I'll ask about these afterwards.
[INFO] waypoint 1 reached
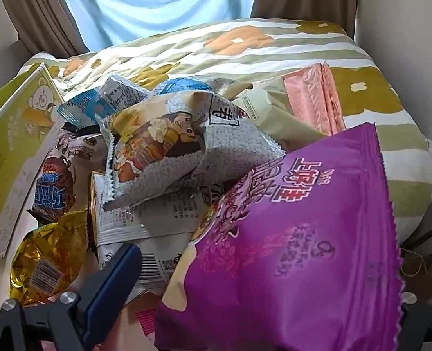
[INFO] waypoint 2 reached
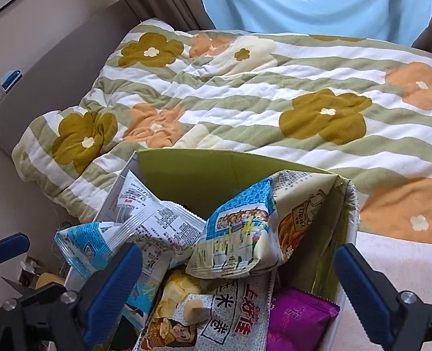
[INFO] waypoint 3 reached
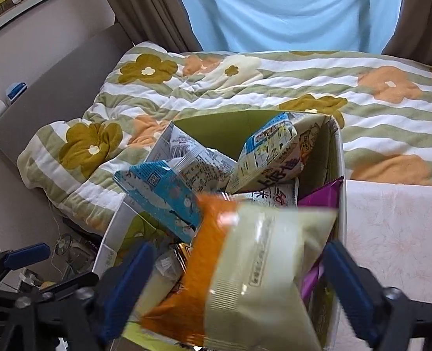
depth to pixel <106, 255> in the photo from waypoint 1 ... 0.137 metres.
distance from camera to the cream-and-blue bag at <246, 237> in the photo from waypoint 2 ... 0.145 metres.
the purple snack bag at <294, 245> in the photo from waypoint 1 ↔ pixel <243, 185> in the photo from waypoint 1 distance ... 0.052 metres.
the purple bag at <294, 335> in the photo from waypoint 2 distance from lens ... 0.131 metres.
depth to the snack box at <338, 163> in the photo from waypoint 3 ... 0.228 metres.
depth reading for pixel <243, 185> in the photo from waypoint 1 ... 0.111 metres.
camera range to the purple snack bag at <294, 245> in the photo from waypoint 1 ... 0.062 metres.
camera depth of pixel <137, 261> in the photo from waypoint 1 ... 0.107 metres.
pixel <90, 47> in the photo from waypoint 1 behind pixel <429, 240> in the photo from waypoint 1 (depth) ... 0.836 metres.
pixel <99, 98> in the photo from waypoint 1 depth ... 0.254 metres.
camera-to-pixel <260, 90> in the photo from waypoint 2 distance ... 0.736 metres.
